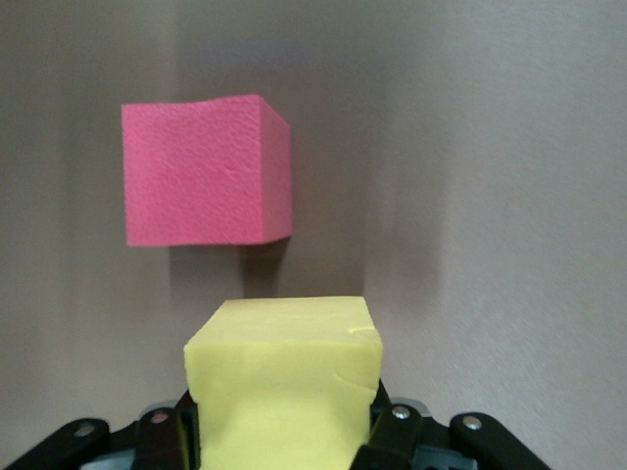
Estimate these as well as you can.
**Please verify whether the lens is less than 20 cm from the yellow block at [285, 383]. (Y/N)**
Y.

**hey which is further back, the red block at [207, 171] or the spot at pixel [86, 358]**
The spot at pixel [86, 358].

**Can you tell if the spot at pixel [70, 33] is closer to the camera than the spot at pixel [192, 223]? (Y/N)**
N.

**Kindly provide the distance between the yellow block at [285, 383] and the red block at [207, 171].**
About 8.6 cm.

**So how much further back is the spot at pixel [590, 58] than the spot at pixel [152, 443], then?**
About 6.9 cm.

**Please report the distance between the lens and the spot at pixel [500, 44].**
About 17.6 cm.

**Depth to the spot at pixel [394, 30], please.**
About 18.7 cm.

